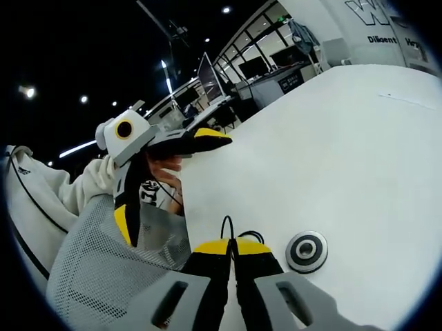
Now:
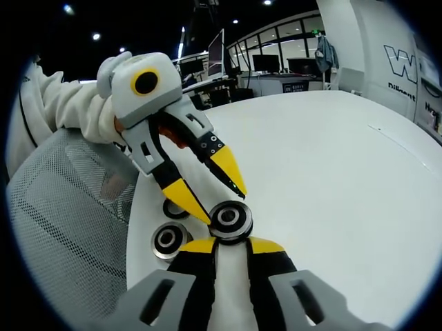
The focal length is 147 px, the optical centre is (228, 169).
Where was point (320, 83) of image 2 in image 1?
[310, 66]
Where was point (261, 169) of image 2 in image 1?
[310, 185]
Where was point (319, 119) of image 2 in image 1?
[335, 108]
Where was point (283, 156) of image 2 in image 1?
[324, 163]
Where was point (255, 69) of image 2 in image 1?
[247, 78]
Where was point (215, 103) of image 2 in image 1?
[222, 123]
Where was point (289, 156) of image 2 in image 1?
[329, 161]
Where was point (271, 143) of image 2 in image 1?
[306, 154]
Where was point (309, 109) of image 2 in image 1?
[319, 101]
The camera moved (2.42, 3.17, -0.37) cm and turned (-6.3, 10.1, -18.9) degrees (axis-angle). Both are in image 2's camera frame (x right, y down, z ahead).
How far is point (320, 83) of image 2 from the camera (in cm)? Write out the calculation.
Same point in image 1: (310, 66)
Lens distortion: too large to triangulate
Estimated depth ≈ 163.4 cm
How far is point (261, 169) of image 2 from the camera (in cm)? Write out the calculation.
Same point in image 1: (310, 185)
Lens distortion: too large to triangulate
Estimated depth ≈ 20.0 cm
